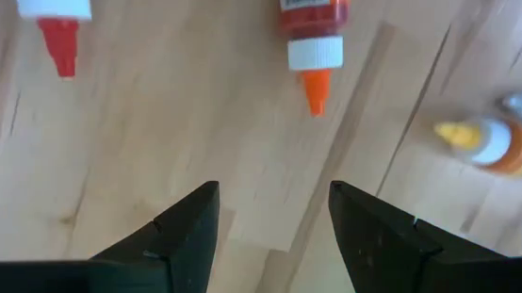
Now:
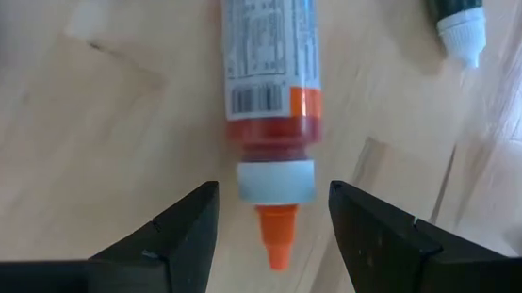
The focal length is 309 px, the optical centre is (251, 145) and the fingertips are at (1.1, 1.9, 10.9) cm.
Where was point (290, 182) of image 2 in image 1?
[326, 52]
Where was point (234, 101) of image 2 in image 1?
out of view
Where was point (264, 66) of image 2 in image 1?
out of view
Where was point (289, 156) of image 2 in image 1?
[325, 34]
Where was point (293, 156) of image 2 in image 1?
[328, 34]
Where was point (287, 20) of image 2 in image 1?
out of view
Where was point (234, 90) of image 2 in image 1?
out of view
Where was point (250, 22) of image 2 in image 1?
out of view
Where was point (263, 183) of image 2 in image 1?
[306, 54]
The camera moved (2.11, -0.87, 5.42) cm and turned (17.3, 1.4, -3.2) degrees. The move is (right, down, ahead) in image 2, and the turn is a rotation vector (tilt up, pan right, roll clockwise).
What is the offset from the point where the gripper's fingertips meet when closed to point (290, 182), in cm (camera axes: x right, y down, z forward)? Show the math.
Match in image 1: (326, 52)
Lens distortion: small
With the camera's turn undone = (326, 52) rotated by (-17.3, -1.4, 3.2) degrees = (317, 152)
Shift in y = 152 − 182 = -30 px
Pixels from centre = 152 − 145 = 7 px
Depth = (focal length × move down − pixels from centre × move ahead) ÷ shift = (309 × (-0.87) − 7 × 5.42) ÷ (-30) = (-268.83 − 37.94) ÷ (-30) = -306.77 ÷ (-30) = 10.2 cm
Right of the camera = (x − centre x) × depth ÷ focal length = (290 − 251) × 10.2 ÷ 309 = 1.3 cm
Down from the camera = (y − centre y) × depth ÷ focal length = (182 − 145) × 10.2 ÷ 309 = 1.2 cm
Offset = (right, down, depth) − fingertips = (1.3, 1.2, 10.2) − (1.1, 1.9, 10.9) = (0.2, -0.7, -0.7) cm
Between the fingers? yes
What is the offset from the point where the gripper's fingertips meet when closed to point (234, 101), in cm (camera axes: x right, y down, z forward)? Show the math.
Match in image 1: out of view, so can't triangulate
Depth ≈ 10.2 cm
Right of the camera = (x − centre x) × depth ÷ focal length = (234 − 251) × 10.2 ÷ 309 = -0.6 cm
Down from the camera = (y − centre y) × depth ÷ focal length = (101 − 145) × 10.2 ÷ 309 = -1.5 cm
Offset = (right, down, depth) − fingertips = (-0.6, -1.5, 10.2) − (1.1, 1.9, 10.9) = (-1.7, -3.4, -0.7) cm
Between the fingers? no
